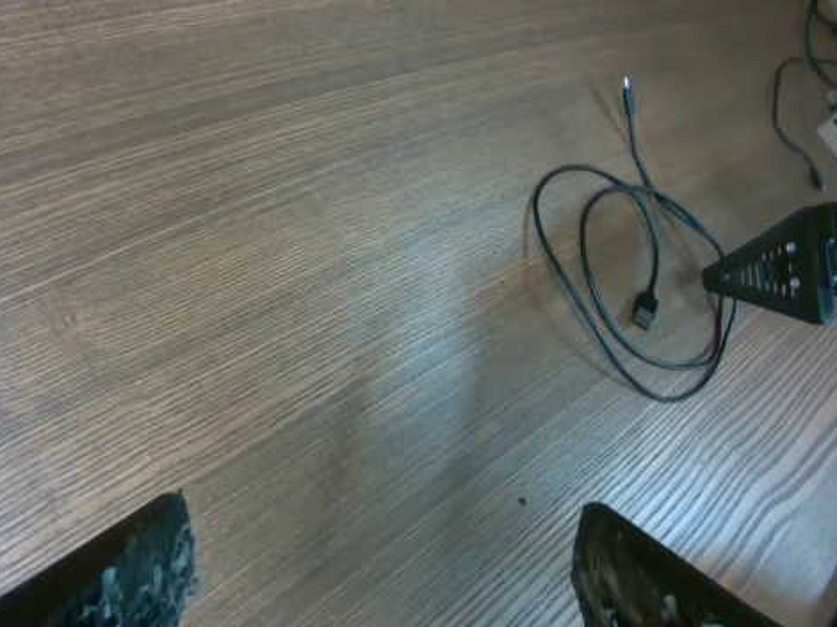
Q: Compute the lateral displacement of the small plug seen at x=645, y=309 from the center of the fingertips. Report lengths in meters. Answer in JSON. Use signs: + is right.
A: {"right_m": 0.18}
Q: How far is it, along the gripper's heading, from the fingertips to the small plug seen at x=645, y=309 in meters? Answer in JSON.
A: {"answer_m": 0.31}
